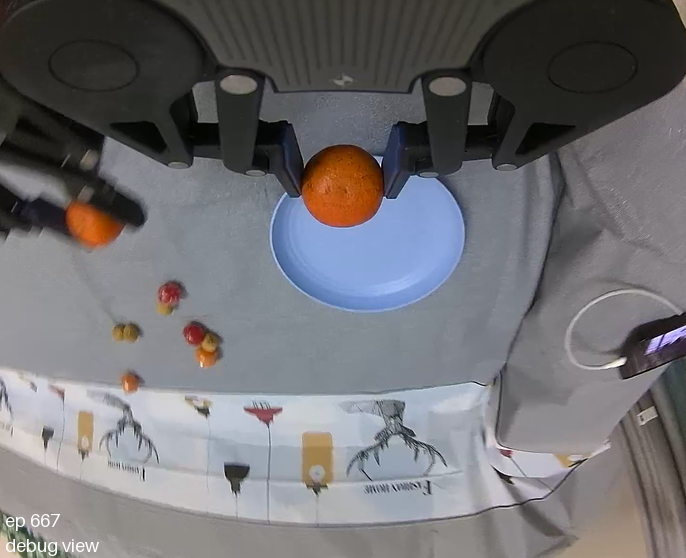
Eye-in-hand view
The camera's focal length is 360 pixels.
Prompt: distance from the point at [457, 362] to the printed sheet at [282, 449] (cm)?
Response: 38.5

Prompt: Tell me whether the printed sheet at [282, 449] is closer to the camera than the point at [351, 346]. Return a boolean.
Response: False

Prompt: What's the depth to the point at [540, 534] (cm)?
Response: 46.5

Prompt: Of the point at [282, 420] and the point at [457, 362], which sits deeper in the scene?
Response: point at [282, 420]

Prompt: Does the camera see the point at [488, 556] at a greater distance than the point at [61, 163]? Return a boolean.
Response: True

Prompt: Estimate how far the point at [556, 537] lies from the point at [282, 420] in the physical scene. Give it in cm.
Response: 61.7

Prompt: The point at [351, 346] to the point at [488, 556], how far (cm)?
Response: 49.8

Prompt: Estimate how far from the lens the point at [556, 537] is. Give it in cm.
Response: 45.8

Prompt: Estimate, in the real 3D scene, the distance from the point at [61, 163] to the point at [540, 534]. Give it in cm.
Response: 81.3

